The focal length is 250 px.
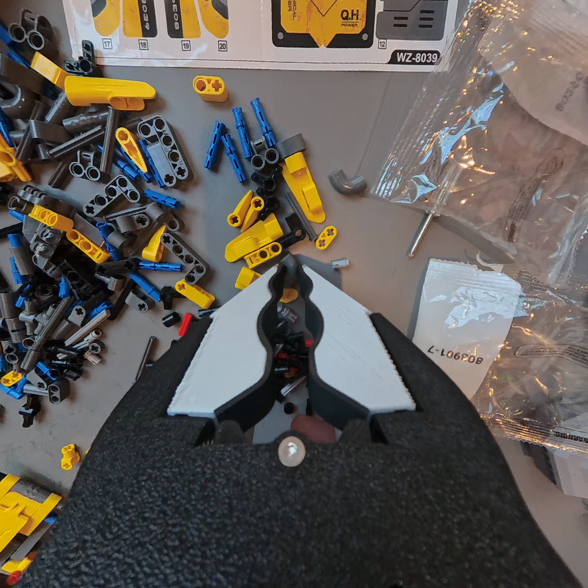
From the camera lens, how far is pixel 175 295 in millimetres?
152

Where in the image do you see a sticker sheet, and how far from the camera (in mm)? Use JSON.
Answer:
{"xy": [254, 28], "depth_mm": 123}

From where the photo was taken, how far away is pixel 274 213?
5.75 inches

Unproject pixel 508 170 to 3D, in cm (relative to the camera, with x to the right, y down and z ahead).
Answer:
(11.7, -6.7, 13.5)

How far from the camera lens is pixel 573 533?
0.226 m

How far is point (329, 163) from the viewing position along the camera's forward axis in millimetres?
141

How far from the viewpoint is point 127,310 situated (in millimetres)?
159

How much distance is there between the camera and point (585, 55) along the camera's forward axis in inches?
3.67

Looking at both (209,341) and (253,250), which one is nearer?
(209,341)

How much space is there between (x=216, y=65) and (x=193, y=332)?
13.7 cm

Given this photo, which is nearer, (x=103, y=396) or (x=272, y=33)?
(x=272, y=33)

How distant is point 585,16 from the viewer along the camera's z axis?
0.293 ft

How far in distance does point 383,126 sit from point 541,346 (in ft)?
0.502

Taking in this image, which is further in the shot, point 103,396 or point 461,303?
point 103,396

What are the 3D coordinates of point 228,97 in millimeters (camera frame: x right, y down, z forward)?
(-35, -104, 131)

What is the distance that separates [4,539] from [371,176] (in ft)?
1.153

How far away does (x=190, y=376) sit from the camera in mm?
72

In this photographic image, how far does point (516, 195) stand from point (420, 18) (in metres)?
0.104
